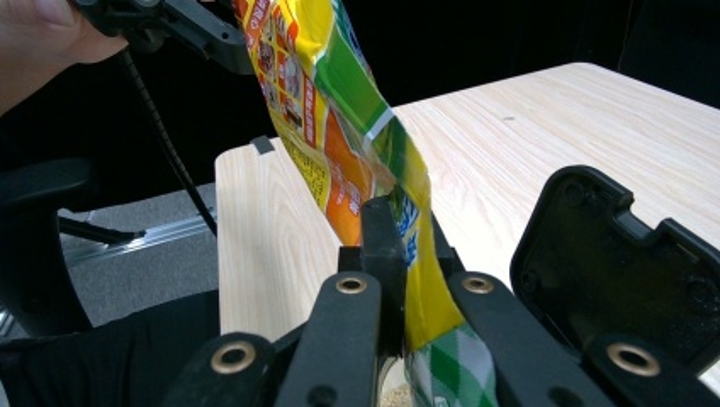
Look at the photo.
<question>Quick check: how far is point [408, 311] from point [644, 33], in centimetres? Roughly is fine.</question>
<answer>160cm.</answer>
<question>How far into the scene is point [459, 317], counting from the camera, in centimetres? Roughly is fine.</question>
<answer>6cm.</answer>
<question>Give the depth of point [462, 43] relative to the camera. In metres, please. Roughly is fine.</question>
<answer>1.34m.</answer>
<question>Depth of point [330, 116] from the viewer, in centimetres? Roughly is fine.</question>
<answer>11cm.</answer>
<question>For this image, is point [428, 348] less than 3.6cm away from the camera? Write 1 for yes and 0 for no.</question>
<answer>0</answer>
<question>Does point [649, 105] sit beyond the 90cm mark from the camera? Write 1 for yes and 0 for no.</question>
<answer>0</answer>
